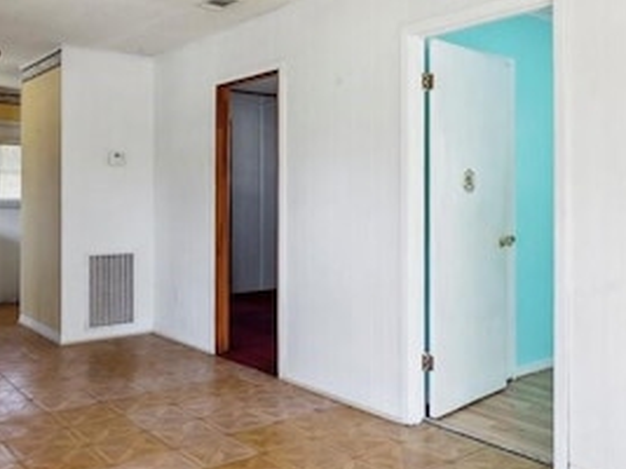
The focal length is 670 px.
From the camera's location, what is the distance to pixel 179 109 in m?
5.70

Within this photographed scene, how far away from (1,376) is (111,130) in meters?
2.24

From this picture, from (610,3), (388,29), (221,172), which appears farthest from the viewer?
(221,172)

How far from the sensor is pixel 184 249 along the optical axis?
18.7ft

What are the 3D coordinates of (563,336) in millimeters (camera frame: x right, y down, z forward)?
(1098, 441, 3025)

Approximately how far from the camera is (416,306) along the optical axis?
12.3ft

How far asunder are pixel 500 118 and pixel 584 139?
1346mm

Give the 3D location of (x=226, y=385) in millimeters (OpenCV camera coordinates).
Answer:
(-582, 992, 4521)

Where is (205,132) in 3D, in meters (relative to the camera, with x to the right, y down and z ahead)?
(-0.87, -0.83, 5.37)

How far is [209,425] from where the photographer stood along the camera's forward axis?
375 cm

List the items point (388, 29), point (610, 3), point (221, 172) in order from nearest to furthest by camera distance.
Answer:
point (610, 3) < point (388, 29) < point (221, 172)

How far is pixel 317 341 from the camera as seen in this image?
4.36m

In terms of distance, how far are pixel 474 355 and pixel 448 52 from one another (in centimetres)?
178

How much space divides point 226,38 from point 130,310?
255 cm

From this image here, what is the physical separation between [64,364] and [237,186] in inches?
148

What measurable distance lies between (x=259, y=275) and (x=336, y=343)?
4356 millimetres

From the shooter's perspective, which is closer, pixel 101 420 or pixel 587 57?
pixel 587 57

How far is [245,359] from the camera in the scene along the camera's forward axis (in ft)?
17.1

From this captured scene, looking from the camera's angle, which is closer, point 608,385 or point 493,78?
point 608,385

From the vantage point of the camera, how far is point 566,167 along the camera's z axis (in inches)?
117

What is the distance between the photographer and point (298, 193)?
4463 mm

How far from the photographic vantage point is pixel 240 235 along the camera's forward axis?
27.1 ft

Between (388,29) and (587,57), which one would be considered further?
(388,29)
